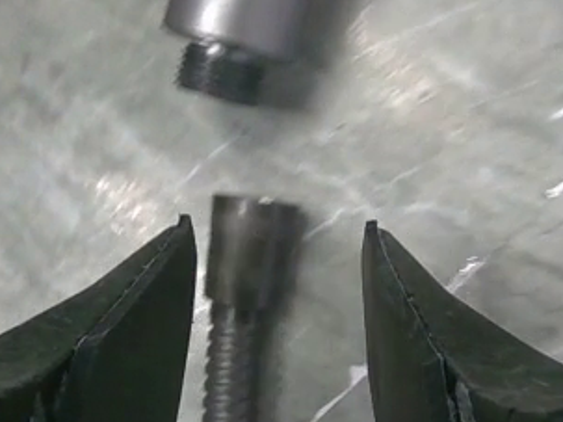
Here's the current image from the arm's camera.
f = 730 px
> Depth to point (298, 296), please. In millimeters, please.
The camera is 189 mm from point (298, 296).
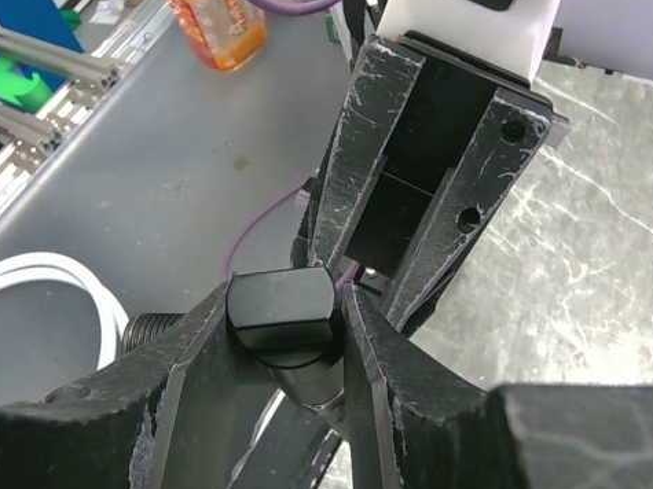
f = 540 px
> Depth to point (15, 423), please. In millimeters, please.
The camera is 41 mm from point (15, 423).
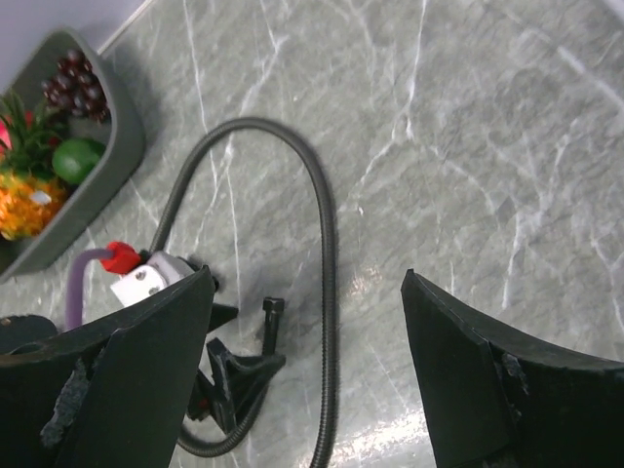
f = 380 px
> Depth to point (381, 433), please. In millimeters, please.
The camera is 359 mm from point (381, 433).
